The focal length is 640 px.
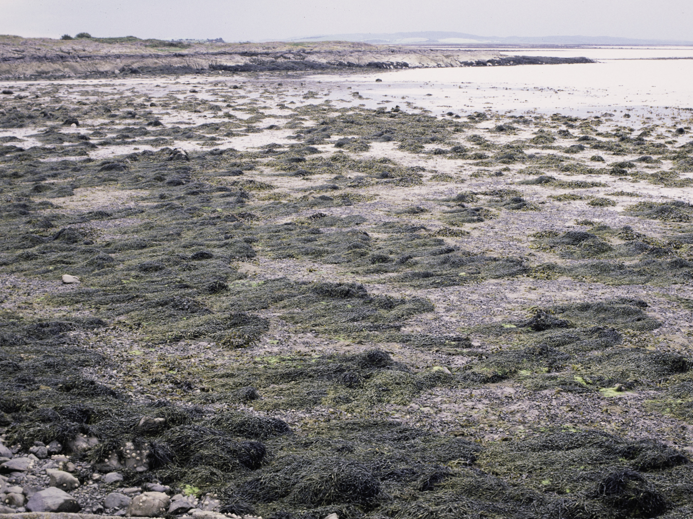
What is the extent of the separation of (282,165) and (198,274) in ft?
33.2

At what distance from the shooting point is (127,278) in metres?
10.1

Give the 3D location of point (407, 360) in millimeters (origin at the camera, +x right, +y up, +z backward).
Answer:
(693, -1137, -7183)

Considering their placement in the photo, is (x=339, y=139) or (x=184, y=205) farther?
(x=339, y=139)

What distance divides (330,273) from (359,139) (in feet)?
49.7

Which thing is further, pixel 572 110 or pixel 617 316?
pixel 572 110

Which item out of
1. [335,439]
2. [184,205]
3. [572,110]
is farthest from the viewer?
[572,110]

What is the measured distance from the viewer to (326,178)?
59.7 ft

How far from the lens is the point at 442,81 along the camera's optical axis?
6148 centimetres

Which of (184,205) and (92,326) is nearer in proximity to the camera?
(92,326)

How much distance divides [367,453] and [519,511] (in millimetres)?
1322

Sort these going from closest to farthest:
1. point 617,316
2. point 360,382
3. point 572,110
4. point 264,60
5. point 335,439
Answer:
point 335,439 → point 360,382 → point 617,316 → point 572,110 → point 264,60

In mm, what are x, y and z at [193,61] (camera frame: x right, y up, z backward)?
(-17028, 22190, -72014)

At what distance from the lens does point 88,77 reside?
2328 inches

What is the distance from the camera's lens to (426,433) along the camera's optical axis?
5618 millimetres

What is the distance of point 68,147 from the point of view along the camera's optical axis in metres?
23.0

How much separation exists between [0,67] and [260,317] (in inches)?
2373

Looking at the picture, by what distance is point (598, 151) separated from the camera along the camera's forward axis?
21187 mm

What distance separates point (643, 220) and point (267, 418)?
10.3m

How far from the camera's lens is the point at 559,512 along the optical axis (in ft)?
14.5

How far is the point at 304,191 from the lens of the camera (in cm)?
1642

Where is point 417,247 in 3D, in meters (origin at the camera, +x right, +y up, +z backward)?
(1.29, 0.23, -11.51)

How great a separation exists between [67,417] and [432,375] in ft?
11.4
